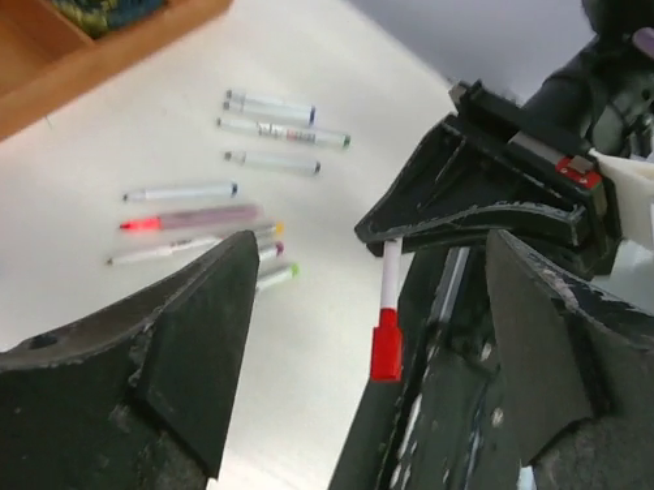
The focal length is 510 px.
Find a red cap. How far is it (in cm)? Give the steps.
Location: (386, 360)
Endpoints: (385, 381), (389, 310)
Span in pixels = √((389 - 385)² + (381 - 310)²) = 71 px
Physical span ≈ 3.2 cm
Distance from the camera = focal length × physical span / span in pixels = 510 × 3.2 / 71 = 23.0 cm
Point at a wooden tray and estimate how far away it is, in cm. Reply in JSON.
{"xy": [24, 60], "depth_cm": 36.9}
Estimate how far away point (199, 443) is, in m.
0.10
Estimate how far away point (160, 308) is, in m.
0.09
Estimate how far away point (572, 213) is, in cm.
21.9
